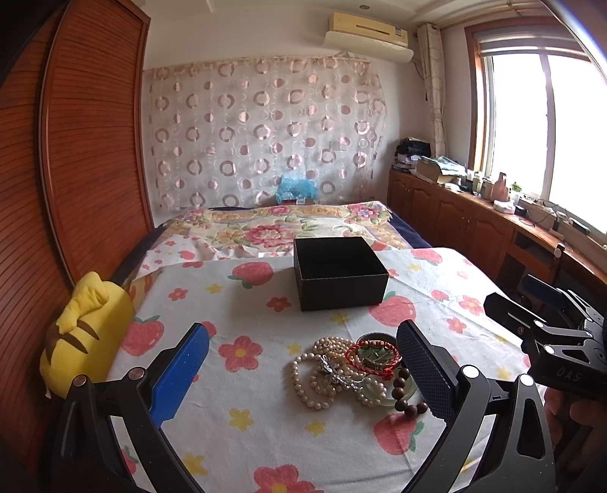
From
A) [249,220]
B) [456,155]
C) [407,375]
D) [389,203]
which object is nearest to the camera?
[407,375]

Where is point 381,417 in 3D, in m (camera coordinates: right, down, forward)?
(0.080, 0.163, 0.189)

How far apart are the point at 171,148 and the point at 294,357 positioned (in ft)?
7.274

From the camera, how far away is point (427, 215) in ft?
5.676

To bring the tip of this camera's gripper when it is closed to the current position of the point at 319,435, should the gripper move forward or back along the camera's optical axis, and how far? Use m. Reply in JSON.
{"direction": "forward", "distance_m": 0.045}

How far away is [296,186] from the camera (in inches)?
83.45

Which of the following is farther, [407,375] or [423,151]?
[423,151]

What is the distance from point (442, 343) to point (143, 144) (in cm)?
249.8

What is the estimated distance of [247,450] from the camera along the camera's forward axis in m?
0.157

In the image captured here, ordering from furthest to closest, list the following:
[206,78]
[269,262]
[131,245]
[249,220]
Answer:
1. [206,78]
2. [249,220]
3. [131,245]
4. [269,262]

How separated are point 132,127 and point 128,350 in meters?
1.213

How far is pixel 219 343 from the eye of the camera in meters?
0.275

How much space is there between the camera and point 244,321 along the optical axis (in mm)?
313

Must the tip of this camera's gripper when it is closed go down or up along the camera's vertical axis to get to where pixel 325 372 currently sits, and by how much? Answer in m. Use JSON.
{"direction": "down", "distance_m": 0.090}

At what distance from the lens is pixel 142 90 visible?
136.9cm

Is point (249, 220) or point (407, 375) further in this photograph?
point (249, 220)

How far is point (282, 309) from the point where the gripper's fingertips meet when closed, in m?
0.213

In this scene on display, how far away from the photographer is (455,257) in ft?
1.559

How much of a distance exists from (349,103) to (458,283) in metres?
2.062

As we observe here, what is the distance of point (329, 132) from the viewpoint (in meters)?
1.940

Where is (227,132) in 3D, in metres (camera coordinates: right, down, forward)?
(-0.671, -1.121, 1.789)

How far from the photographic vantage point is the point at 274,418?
191 millimetres

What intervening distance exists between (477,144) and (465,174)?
0.341 metres

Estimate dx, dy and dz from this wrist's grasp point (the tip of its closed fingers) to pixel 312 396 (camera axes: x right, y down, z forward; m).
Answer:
(0.010, 0.111, 0.083)

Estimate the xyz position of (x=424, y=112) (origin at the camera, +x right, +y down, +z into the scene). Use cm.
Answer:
(129.6, -155.6, 189.3)

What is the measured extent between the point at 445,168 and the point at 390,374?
1.800m

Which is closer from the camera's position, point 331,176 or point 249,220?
point 249,220
